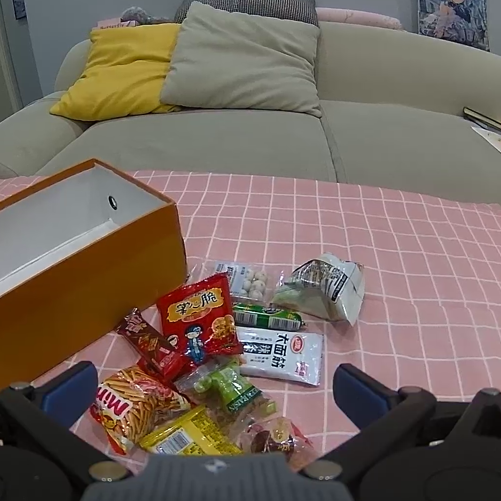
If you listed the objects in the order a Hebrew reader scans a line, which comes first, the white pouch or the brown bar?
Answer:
the white pouch
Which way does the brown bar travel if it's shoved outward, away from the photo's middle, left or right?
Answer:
left
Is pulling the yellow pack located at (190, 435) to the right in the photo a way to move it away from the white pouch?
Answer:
no
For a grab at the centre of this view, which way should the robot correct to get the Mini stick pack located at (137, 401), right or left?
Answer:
left
